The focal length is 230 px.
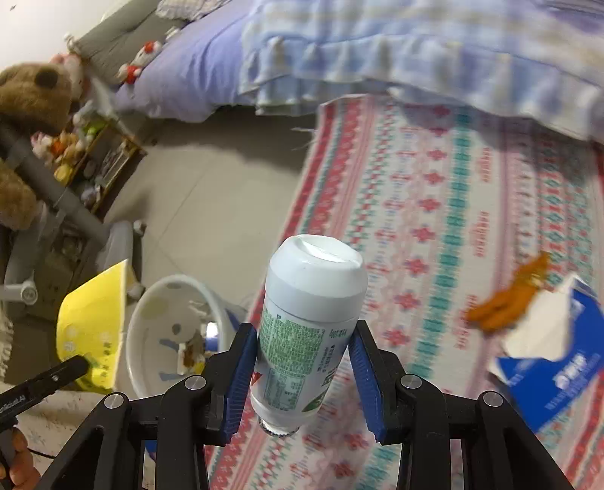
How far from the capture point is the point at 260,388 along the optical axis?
109 mm

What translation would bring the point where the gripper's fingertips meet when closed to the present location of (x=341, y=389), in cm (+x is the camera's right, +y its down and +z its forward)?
(3.0, 6.6, 4.0)

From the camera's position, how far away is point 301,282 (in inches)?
3.48

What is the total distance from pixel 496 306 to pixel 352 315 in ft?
0.367

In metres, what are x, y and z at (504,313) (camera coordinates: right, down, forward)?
(0.131, 0.038, 0.121)

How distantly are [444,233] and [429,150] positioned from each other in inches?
3.08

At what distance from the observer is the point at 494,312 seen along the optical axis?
0.415 feet

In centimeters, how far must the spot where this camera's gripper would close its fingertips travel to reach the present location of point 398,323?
7.3

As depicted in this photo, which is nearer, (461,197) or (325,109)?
(461,197)

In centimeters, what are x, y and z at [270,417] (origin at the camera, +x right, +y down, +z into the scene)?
(-1.5, 8.5, 11.2)

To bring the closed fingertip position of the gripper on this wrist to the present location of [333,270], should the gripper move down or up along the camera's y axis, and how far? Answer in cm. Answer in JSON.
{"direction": "up", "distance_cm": 3.1}

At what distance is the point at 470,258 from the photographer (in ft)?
0.492

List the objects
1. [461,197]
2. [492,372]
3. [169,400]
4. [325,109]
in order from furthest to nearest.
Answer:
[325,109] → [461,197] → [492,372] → [169,400]

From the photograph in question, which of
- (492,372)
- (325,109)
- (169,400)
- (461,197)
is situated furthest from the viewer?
(325,109)

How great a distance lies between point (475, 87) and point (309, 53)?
0.170m

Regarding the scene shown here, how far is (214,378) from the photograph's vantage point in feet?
0.243

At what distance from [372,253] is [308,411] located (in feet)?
0.390

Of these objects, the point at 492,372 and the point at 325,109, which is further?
the point at 325,109

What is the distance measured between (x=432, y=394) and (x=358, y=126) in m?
0.234

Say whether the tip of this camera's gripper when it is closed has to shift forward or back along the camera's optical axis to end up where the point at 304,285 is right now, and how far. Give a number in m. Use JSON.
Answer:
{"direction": "back", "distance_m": 0.041}

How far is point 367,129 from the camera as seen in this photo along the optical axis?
0.218 metres

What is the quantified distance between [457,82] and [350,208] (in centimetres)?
14.7

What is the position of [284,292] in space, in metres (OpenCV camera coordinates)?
(-0.006, 0.014, 0.091)

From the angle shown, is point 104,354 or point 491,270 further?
point 104,354

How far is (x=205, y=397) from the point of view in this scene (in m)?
0.066

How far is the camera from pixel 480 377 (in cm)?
12.0

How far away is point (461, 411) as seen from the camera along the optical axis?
5.5 cm
